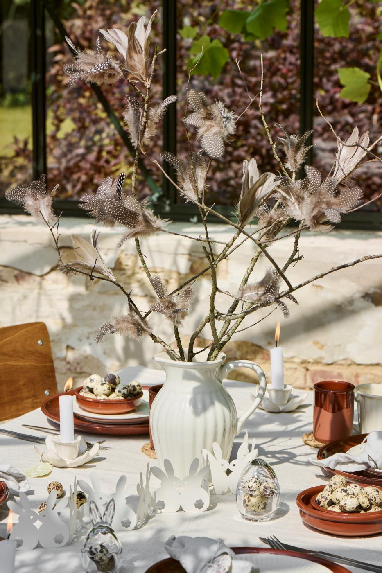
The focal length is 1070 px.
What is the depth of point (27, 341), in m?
2.44
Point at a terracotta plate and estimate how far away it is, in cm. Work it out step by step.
Position in the image: (91, 425)
Opposite edges: (41, 407), (147, 434)
Apparent size = sqrt((147 - 41)^2 + (434 - 407)^2) = 109 px
Real size: about 20.2 cm
Distance = focal length * real size / apparent size = 1070 * 20.2 / 109 = 198.3 cm
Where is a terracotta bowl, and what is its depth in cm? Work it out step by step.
Position in the image: (107, 403)
Opposite edges: (77, 402), (138, 405)
Apparent size = sqrt((138 - 77)^2 + (405 - 402)^2) = 61 px
Real size: about 11.8 cm
Distance = focal length * real size / apparent size = 1070 * 11.8 / 61 = 207.0 cm
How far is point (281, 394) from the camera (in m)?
2.17
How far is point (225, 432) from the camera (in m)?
1.76
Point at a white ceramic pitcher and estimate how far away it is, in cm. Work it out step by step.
Position in the image: (197, 409)
Opposite edges: (161, 465), (233, 360)
Apparent size = sqrt((233 - 161)^2 + (465 - 360)^2) = 127 px
Real size: about 21.0 cm
Distance = focal length * real size / apparent size = 1070 * 21.0 / 127 = 176.9 cm
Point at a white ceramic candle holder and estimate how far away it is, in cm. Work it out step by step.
Position in the image: (67, 452)
Opposite edges: (35, 450), (97, 452)
Apparent size = sqrt((97 - 35)^2 + (452 - 450)^2) = 62 px
Real size: about 10.7 cm
Distance = focal length * real size / apparent size = 1070 * 10.7 / 62 = 184.7 cm
